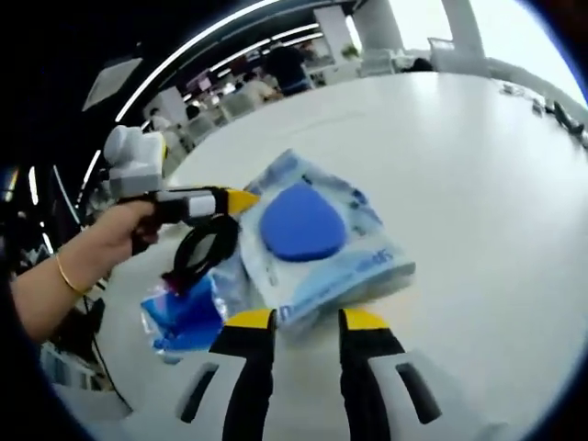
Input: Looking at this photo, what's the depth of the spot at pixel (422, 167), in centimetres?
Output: 19.3cm
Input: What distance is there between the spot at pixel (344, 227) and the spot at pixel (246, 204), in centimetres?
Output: 12.9cm
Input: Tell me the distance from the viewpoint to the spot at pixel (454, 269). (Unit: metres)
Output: 0.111m
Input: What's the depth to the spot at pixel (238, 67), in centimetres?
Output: 222.9cm
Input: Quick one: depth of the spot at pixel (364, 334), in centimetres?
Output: 7.7cm
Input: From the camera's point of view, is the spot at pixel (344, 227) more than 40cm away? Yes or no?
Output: no
